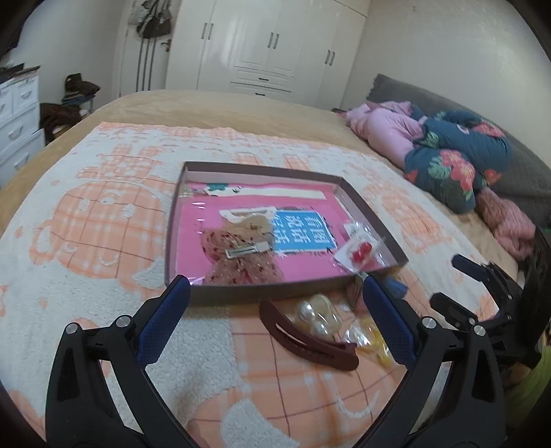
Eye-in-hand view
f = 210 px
Which one is farther, camera-wise: the spot at pixel (274, 245) or the spot at pixel (369, 231)? spot at pixel (369, 231)
Which has more distance from the camera: the spot at pixel (95, 170) or the spot at pixel (413, 321)? spot at pixel (95, 170)
i need the depth for the spot at pixel (258, 60)
Use cm. 201.2
